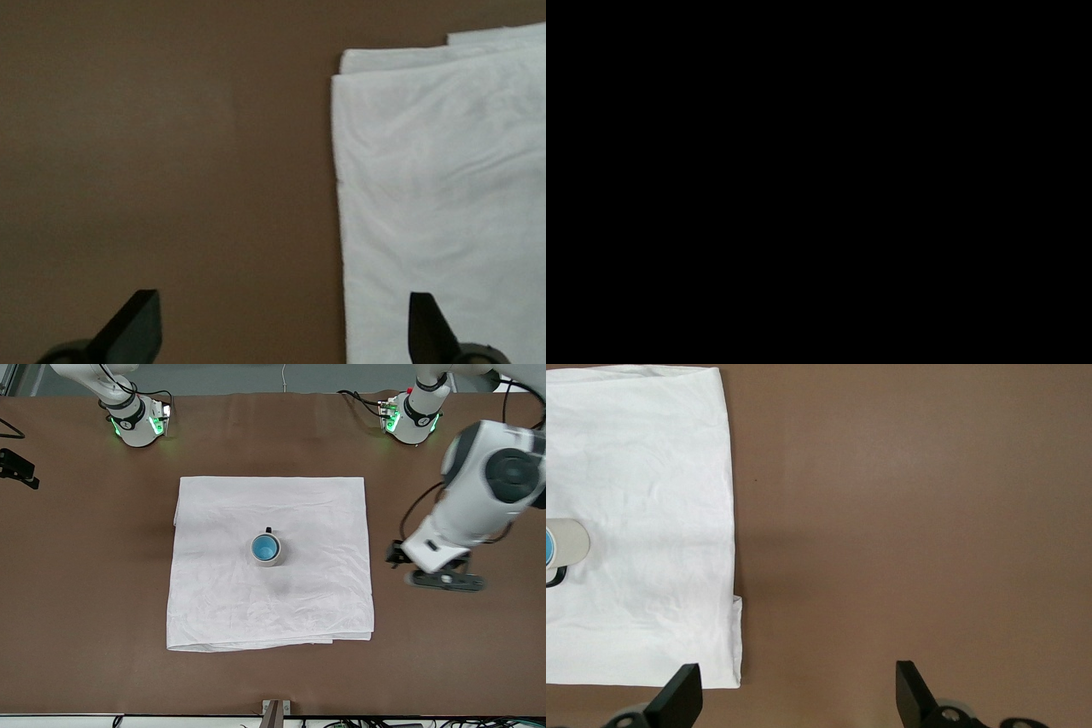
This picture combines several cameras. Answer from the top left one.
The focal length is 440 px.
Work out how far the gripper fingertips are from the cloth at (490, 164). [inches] 15.1 in
